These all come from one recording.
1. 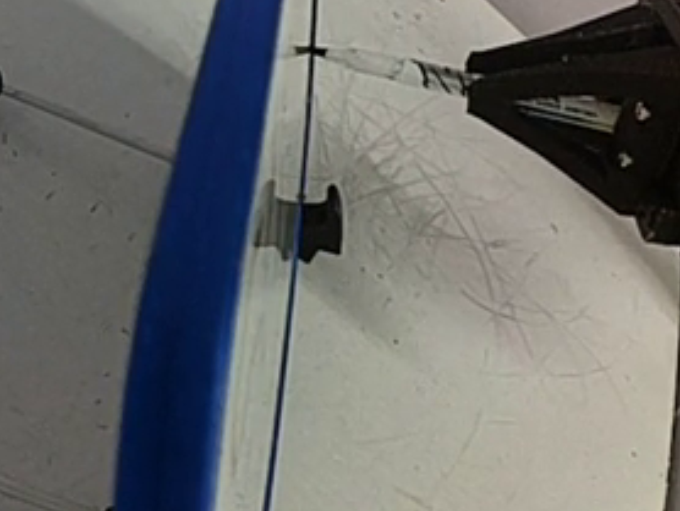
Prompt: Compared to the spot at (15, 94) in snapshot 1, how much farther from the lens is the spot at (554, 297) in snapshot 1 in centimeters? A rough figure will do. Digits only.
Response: 16

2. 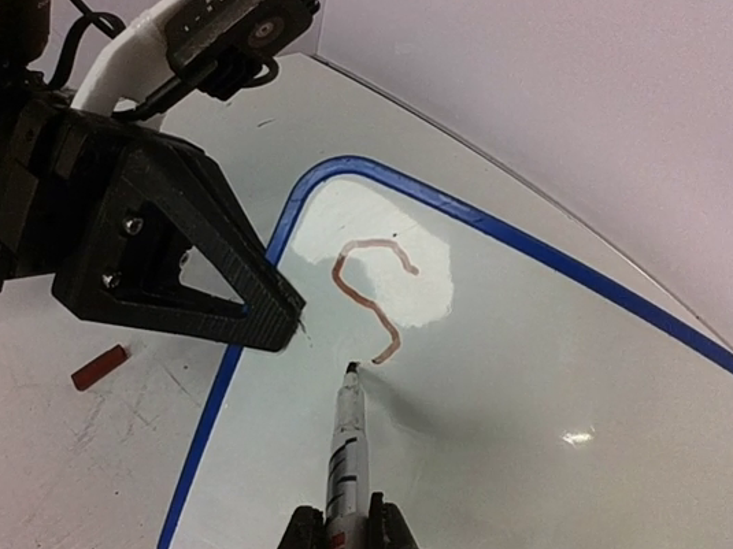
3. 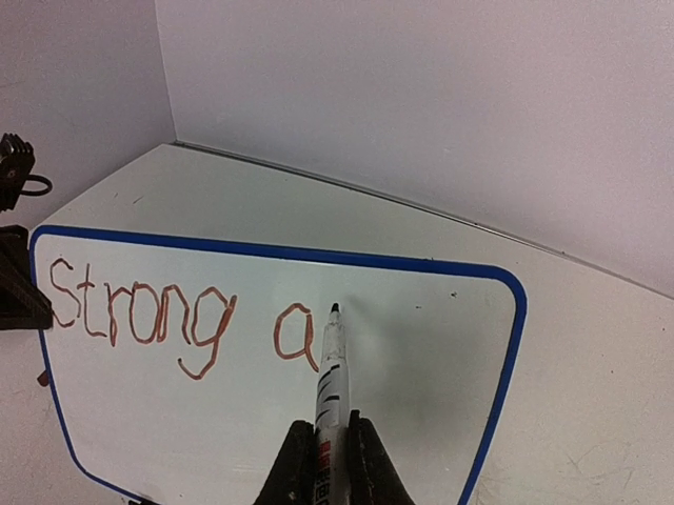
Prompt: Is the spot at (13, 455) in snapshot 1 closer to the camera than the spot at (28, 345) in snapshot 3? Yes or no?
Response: Yes

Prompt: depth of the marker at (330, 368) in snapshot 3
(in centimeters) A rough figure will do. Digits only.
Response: 11

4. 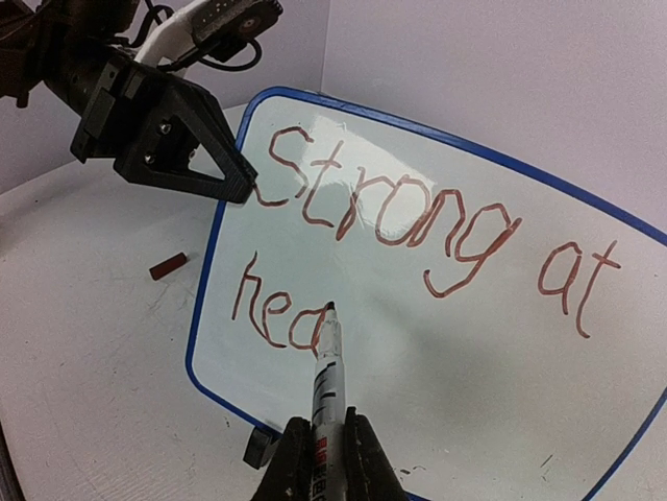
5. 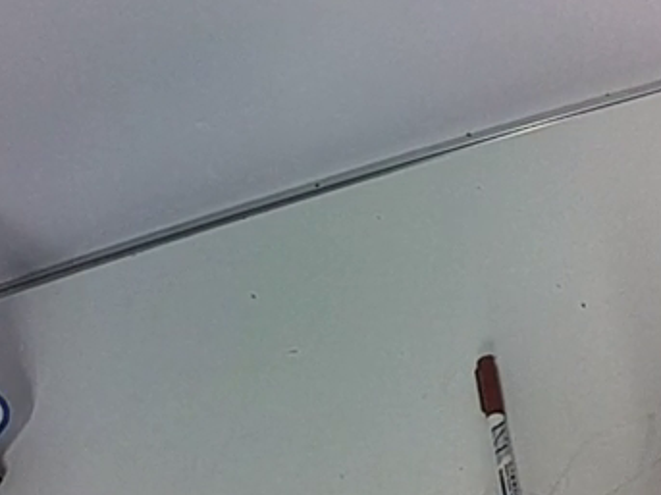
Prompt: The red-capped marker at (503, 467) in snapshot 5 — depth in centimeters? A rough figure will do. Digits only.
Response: 36

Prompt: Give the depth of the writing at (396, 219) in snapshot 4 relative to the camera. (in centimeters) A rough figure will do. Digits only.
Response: 17

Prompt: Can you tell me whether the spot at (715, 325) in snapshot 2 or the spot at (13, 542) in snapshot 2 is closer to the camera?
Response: spot at (13, 542) in snapshot 2

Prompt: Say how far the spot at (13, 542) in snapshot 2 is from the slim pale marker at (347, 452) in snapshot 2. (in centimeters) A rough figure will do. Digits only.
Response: 24

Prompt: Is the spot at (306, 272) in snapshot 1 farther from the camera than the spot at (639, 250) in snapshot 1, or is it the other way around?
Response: spot at (639, 250) in snapshot 1

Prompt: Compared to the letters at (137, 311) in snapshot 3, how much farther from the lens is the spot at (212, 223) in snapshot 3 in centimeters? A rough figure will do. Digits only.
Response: 34

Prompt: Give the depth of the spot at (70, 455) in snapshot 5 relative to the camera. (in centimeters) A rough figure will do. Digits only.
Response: 53

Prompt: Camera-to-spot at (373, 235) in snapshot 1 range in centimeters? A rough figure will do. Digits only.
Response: 40

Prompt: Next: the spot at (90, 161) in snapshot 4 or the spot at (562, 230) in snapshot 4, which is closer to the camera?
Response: spot at (562, 230) in snapshot 4

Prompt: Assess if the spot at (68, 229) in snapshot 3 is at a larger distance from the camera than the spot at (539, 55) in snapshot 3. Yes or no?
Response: No

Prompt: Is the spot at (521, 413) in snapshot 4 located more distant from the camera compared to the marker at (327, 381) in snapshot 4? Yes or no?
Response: Yes

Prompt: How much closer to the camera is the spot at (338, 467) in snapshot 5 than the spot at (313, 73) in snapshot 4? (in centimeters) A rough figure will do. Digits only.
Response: 35

